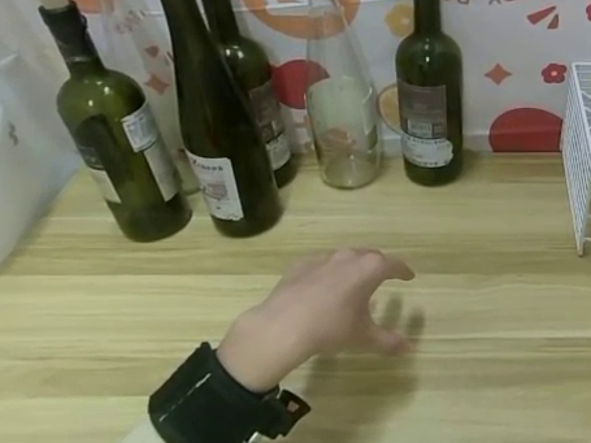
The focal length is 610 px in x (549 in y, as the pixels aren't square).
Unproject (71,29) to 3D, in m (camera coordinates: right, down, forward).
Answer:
(-0.189, -0.183, 0.567)

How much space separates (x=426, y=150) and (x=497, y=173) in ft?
0.371

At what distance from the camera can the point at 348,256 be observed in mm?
485

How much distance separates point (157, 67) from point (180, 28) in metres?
0.192

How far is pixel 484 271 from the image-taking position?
628 millimetres

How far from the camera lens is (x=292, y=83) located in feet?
2.421

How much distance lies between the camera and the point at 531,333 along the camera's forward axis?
0.570 m

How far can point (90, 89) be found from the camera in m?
0.609

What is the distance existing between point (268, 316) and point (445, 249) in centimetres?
28.2

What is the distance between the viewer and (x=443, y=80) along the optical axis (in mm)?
621

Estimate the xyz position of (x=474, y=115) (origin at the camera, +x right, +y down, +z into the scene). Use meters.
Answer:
(0.215, -0.141, 0.727)

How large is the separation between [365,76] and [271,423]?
0.413 metres

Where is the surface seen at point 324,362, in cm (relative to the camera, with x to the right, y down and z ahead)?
(2.8, 13.6, 58.4)

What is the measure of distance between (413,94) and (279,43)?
15.7 cm

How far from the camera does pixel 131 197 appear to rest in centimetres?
71.6

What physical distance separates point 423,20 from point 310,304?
1.121 feet

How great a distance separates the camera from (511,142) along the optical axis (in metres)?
0.749

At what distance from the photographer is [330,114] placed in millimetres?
717
